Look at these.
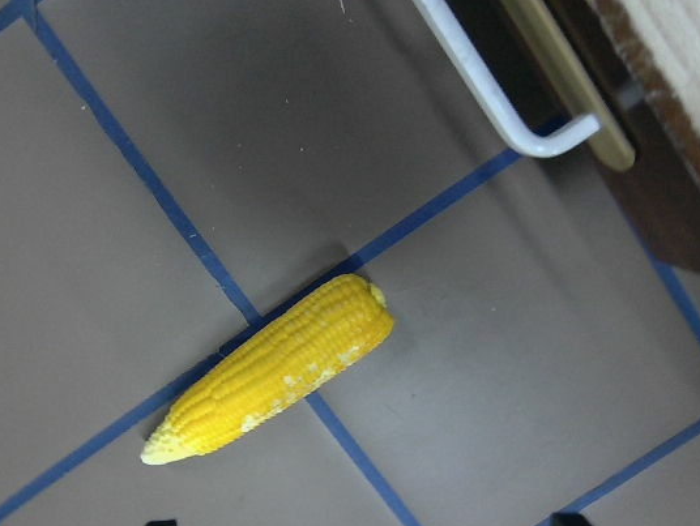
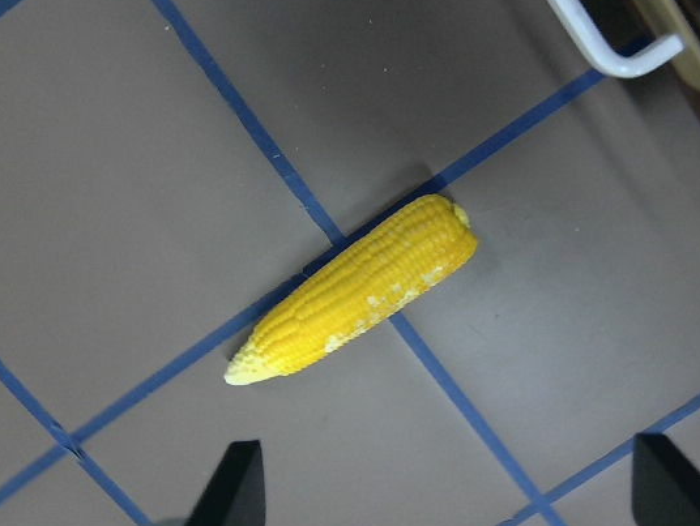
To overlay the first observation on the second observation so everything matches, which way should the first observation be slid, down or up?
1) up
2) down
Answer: 1)
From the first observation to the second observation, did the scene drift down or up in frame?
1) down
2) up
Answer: 2)
